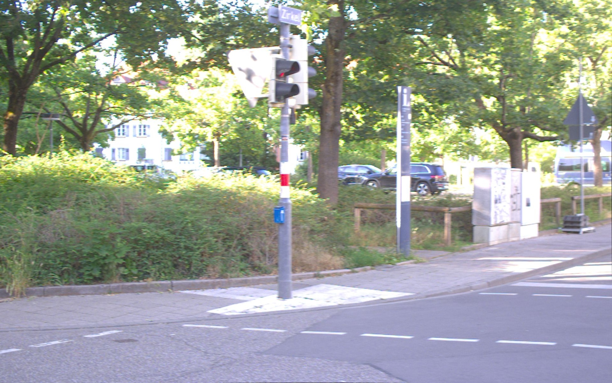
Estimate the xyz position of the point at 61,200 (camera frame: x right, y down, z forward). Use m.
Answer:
(-3.58, 0.19, 16.16)

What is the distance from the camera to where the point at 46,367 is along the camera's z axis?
349 inches

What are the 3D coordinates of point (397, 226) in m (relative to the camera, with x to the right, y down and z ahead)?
(1.81, 0.74, 21.08)

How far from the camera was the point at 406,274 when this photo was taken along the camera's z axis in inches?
623

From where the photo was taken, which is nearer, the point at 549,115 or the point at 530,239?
the point at 530,239

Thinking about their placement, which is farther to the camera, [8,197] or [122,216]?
[8,197]

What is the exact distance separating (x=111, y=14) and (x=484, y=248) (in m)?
11.8

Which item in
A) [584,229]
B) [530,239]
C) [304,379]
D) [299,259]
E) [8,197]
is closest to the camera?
[304,379]

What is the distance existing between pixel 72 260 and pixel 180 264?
1.38 m

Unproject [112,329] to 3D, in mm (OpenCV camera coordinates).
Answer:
(-1976, 1456, 11298)

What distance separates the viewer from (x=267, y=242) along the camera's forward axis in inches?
592

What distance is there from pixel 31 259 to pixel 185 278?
1.93 meters

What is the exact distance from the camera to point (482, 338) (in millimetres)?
10211

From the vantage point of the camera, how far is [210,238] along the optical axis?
14080 millimetres

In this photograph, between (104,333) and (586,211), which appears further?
(586,211)

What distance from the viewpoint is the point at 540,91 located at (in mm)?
31976

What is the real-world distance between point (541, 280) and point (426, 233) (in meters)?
4.94

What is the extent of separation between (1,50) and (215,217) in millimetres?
13081

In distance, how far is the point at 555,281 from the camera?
15776 mm

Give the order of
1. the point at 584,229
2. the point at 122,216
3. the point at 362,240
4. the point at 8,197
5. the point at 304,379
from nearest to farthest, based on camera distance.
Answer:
the point at 304,379, the point at 122,216, the point at 8,197, the point at 362,240, the point at 584,229

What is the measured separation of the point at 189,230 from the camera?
13968mm

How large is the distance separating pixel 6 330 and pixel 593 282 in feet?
27.6

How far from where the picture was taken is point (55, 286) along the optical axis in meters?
13.2
